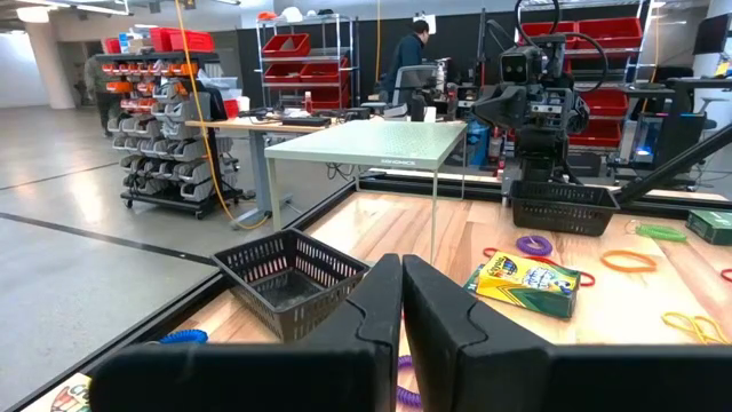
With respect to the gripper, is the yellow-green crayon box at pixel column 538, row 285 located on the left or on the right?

right

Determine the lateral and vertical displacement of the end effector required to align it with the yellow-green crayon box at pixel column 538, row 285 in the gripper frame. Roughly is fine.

right by 17cm, down by 16cm

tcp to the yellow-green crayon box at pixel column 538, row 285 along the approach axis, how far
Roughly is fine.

25cm

